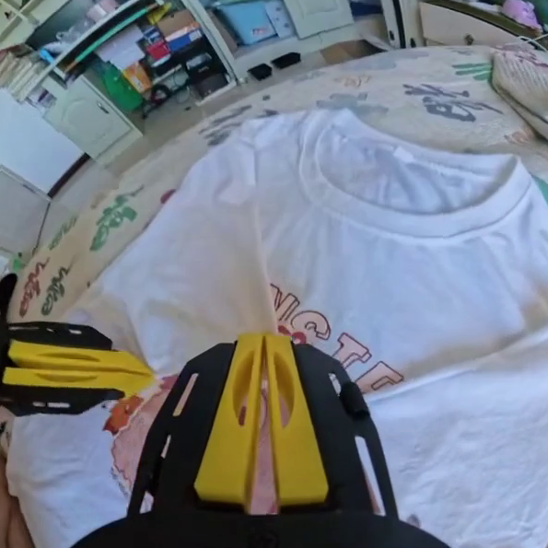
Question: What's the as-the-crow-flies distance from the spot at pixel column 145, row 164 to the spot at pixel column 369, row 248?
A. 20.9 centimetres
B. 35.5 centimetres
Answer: B

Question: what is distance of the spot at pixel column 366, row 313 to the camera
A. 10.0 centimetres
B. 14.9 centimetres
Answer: B

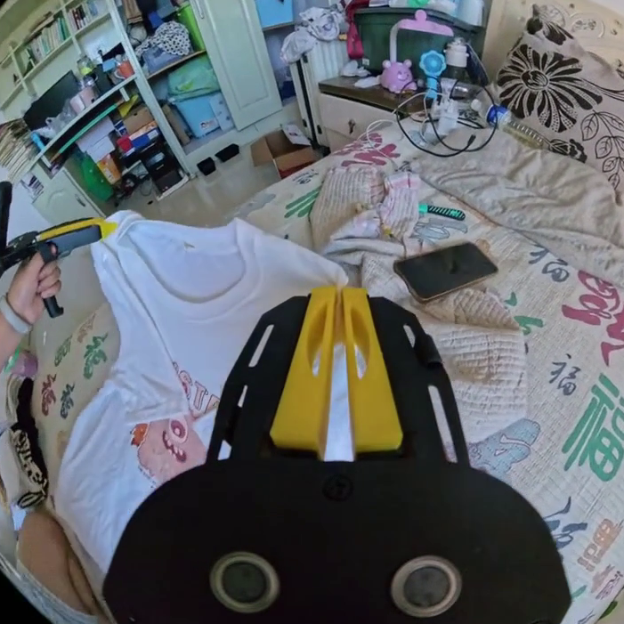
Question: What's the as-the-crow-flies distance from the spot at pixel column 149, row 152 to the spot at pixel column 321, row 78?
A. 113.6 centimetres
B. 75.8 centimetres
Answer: A

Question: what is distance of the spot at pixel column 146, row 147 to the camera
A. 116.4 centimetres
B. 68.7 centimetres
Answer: A

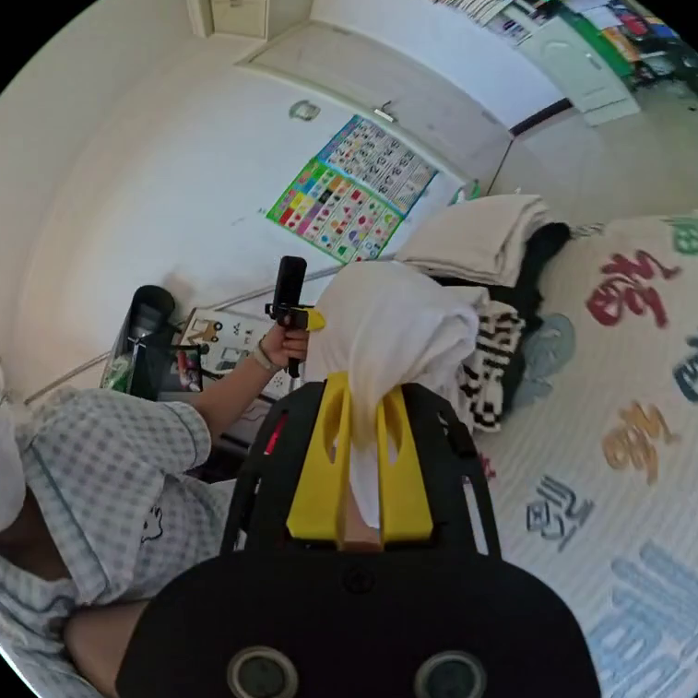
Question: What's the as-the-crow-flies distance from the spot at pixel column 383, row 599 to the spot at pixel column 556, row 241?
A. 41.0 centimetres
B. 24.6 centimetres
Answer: A

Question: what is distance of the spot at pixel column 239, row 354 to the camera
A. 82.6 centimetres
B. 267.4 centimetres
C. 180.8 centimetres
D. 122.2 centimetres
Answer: D

